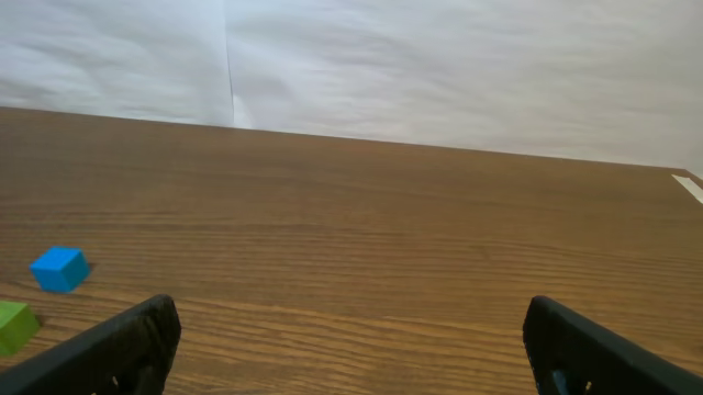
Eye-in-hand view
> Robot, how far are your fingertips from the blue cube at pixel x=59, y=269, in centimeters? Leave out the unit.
31.2
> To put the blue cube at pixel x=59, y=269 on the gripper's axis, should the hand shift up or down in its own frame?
down
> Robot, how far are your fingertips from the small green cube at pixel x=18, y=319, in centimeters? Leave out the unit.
28.9
